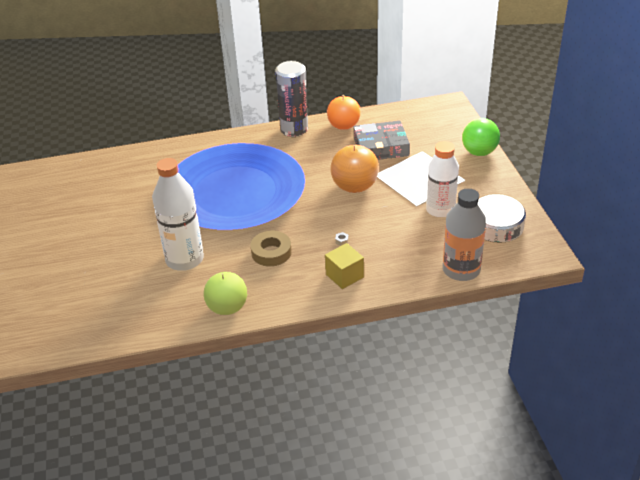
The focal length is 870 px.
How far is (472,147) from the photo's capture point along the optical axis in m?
1.512

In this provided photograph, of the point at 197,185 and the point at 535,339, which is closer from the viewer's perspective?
the point at 197,185

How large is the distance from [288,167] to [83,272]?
1.307ft

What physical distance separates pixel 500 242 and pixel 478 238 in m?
0.119

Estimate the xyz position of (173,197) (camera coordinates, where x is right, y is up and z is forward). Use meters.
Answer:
(-0.214, 0.062, 1.259)

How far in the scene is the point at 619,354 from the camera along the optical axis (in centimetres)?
169.6

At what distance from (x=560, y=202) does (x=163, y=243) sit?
908mm

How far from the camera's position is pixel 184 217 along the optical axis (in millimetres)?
1282

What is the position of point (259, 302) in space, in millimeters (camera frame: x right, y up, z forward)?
(-90, -93, 1287)

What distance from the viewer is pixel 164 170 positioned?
4.063 feet

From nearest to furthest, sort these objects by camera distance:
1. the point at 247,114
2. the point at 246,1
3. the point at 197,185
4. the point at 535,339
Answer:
the point at 197,185, the point at 535,339, the point at 246,1, the point at 247,114

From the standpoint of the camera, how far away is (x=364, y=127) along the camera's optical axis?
1578mm

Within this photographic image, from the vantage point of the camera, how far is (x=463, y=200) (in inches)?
48.30

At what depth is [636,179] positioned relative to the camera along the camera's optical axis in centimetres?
151.8

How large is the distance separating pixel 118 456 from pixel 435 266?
120.6 cm

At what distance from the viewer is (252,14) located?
2438 millimetres

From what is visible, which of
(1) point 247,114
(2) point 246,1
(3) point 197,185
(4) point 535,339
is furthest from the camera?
(1) point 247,114

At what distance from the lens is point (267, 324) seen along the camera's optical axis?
1253mm

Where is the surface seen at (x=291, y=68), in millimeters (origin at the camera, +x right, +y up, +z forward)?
(-51, 304, 1538)

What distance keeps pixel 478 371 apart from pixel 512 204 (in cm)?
106.2

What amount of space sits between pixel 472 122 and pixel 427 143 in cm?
9.9
